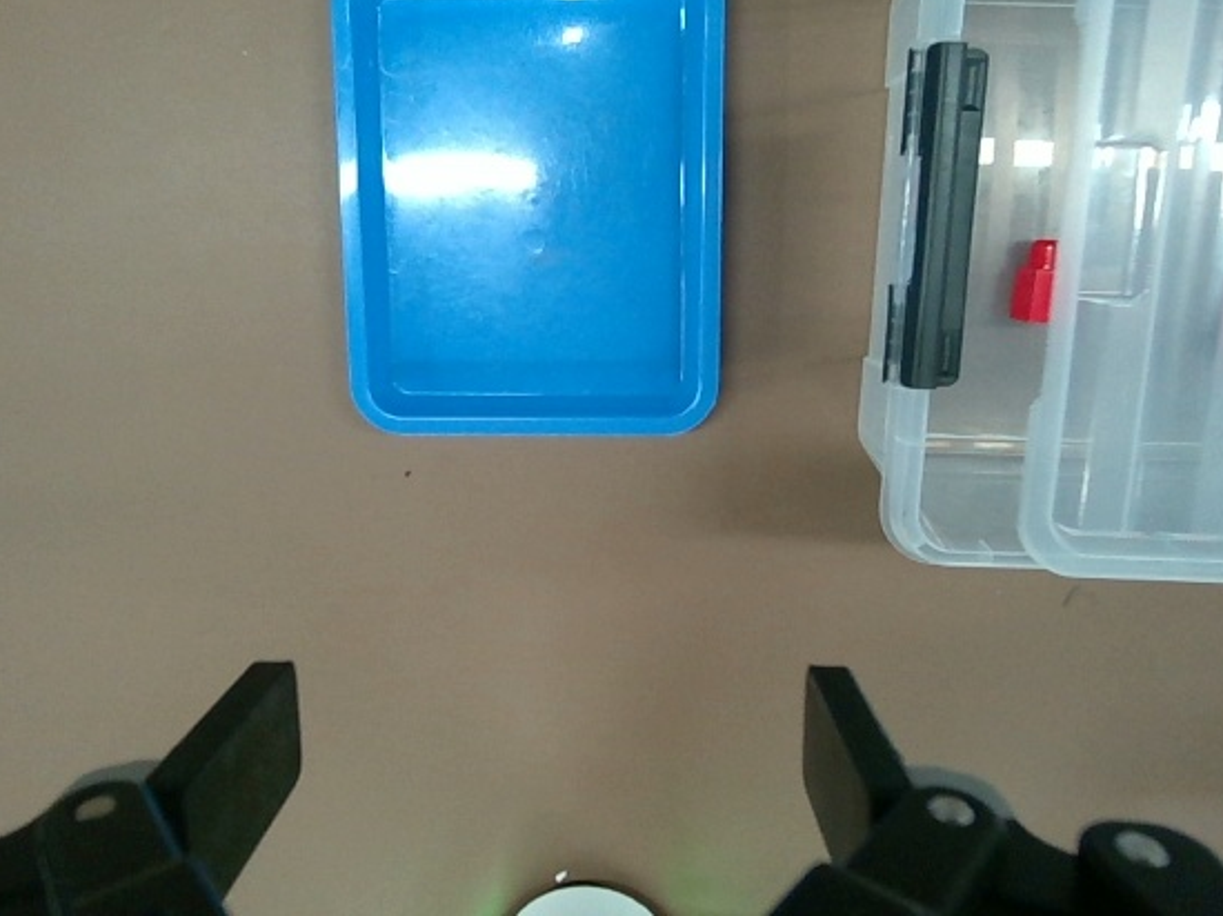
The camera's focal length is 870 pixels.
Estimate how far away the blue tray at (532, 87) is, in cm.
60.3
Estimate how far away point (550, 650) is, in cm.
68.5
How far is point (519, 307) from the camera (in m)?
0.635
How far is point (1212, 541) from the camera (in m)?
0.507
